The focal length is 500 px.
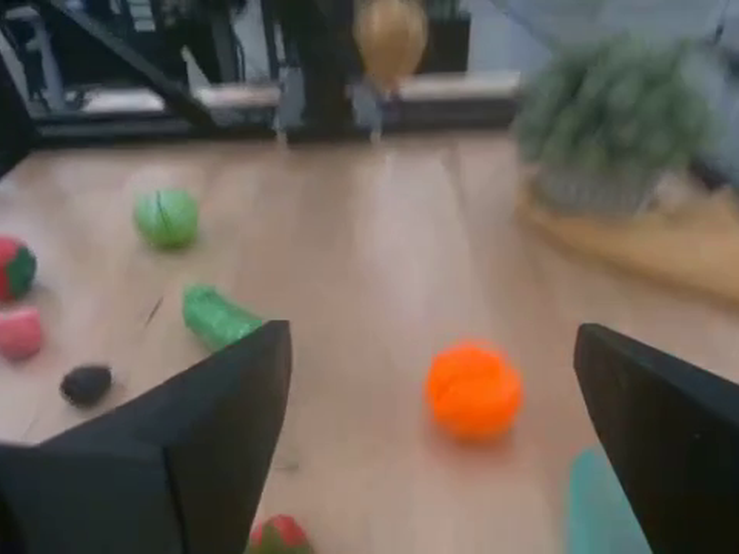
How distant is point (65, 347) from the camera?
0.340 meters

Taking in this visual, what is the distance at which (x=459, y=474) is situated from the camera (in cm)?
25.9

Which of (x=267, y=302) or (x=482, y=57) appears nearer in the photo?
(x=267, y=302)

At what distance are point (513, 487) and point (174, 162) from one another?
47.6cm

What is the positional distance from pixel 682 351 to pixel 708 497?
0.291 metres

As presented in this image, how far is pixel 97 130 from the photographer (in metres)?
0.580

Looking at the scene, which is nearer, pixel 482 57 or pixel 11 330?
pixel 11 330

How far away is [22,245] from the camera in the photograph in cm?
37.3

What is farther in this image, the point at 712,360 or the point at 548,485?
the point at 712,360

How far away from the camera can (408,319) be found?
1.141ft

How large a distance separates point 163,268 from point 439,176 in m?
0.275

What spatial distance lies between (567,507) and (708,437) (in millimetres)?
205

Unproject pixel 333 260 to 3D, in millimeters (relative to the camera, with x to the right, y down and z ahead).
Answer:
(-29, -13, 403)

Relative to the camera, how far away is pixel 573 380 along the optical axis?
301 mm

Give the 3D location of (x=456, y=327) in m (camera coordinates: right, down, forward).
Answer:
(0.060, 0.034, 0.341)

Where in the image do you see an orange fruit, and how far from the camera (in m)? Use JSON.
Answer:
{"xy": [473, 390], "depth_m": 0.257}

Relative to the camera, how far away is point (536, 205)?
42.1 cm

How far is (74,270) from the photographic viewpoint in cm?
40.7
